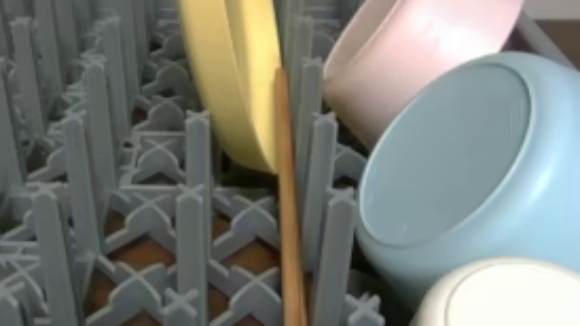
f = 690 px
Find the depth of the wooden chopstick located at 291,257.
29.5 centimeters
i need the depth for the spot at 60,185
37.4 centimeters
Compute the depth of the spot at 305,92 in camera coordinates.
34.7 centimeters
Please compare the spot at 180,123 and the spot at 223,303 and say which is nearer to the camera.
the spot at 223,303
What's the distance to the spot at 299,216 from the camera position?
32.7 centimeters
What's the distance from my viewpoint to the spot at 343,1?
57.0 centimeters
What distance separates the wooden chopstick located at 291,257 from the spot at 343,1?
32.6 centimeters
